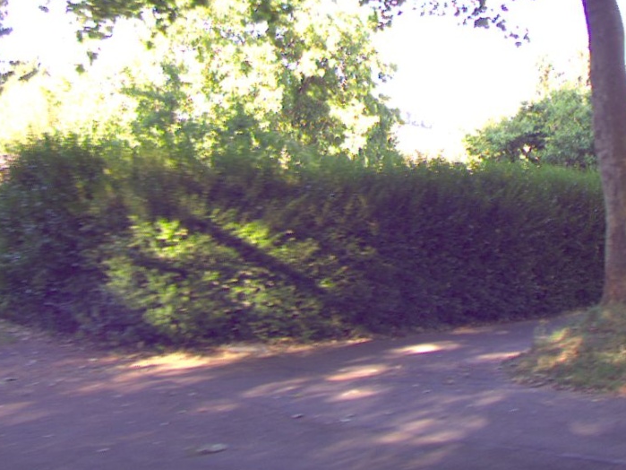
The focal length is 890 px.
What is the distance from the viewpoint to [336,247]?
13522 mm

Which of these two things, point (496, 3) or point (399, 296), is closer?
point (399, 296)

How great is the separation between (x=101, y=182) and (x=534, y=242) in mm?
8559

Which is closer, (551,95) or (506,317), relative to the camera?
(506,317)

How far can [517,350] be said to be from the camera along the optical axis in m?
12.0

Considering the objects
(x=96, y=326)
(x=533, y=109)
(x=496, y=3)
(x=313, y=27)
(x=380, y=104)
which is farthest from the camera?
(x=380, y=104)

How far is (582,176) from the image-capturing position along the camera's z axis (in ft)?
62.5

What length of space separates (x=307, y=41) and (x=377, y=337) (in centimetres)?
3863

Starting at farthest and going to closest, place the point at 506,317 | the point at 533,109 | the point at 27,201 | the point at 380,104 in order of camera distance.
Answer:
1. the point at 380,104
2. the point at 533,109
3. the point at 506,317
4. the point at 27,201

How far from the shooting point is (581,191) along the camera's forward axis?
19.2 meters

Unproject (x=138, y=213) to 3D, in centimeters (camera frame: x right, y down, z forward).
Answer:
(-236, -29, 1192)

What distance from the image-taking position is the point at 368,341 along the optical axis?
13051 mm

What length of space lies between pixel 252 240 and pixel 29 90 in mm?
46718

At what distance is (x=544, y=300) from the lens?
17613mm

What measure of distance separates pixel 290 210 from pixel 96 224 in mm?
2832

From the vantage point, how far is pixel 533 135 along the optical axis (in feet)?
114

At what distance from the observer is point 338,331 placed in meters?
13.9

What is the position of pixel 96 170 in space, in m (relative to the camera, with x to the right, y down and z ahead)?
(-3.03, -0.86, 12.32)

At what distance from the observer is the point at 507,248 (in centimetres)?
1643

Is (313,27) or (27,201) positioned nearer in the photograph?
(27,201)

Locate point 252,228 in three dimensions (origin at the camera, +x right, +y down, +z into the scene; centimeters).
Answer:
(-87, -10, 1249)

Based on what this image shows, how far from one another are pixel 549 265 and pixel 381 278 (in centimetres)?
503

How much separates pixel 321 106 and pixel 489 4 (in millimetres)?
38494
